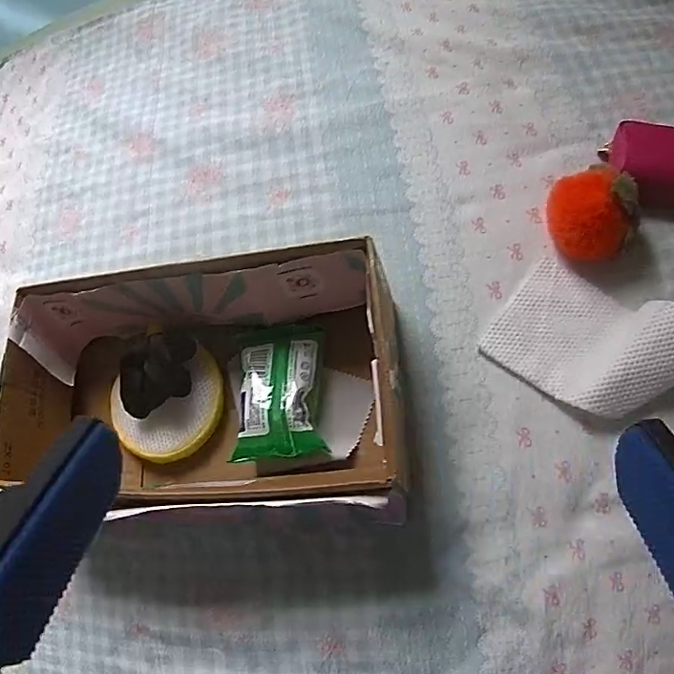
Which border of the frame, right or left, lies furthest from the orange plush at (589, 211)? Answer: left
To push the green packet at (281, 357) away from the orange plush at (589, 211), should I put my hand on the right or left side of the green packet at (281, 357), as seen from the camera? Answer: right
